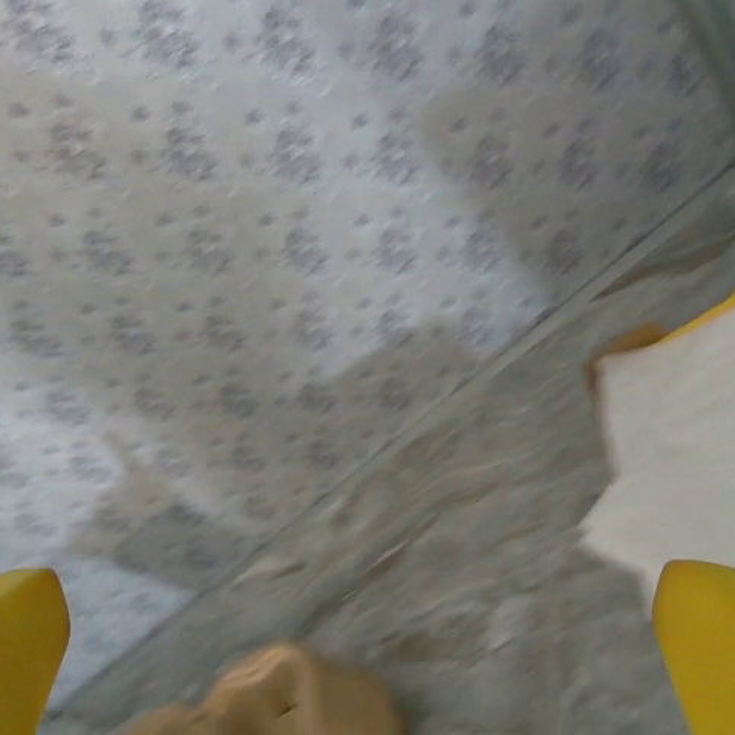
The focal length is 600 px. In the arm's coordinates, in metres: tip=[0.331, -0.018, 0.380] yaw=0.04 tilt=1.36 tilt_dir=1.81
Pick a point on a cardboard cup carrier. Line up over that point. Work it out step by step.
Cardboard cup carrier: pixel (279, 697)
Where the gripper would land: right of the picture
Gap right in the picture ≈ -0.314 m
Gap up in the picture ≈ 0.125 m
Picture right, in the arm's axes = (cos(yaw), sin(yaw)) = (cos(0.04), sin(0.04)) = (0.999, 0.040)
Picture up, in the arm's axes = (-sin(yaw), cos(yaw)) = (-0.040, 0.999)
Move = gap right × picture right + gap up × picture up = -0.314 × (0.999, 0.040) + 0.125 × (-0.040, 0.999) = (-0.319, 0.112) m
Goal = tip + move = (0.331, -0.018) + (-0.319, 0.112) = (0.012, 0.094) m
Distance to move = √((-0.319)² + 0.112²) = 0.338 m
Lined up before the move (within 0.02 m)? 0.338 ≥ 0.02, so no
